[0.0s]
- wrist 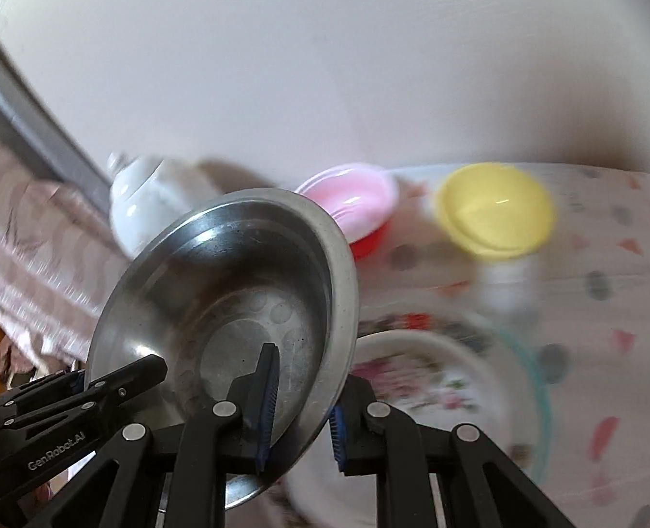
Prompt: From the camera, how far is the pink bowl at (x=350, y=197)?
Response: 10.8 in

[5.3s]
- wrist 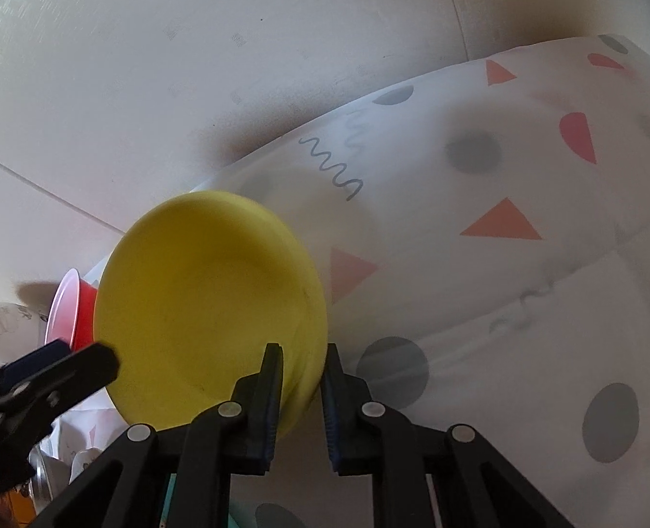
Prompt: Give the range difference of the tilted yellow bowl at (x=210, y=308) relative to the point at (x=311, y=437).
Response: 1.2 in

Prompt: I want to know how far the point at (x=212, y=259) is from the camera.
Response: 6.0 in

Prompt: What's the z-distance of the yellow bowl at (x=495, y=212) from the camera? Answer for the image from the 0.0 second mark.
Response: 9.3 in

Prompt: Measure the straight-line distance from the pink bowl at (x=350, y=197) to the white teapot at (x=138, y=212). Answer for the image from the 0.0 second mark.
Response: 9.5 in

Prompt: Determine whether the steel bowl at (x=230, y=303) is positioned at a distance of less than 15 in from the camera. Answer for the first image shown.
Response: yes

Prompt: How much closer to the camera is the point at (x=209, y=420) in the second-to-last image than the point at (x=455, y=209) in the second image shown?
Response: 2.7 in

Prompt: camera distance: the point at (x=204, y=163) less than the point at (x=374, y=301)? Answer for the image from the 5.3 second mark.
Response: no

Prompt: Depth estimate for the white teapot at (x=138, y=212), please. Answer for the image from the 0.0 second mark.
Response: 11.5 in

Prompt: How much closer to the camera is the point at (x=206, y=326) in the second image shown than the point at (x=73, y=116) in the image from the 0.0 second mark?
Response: 5.1 in

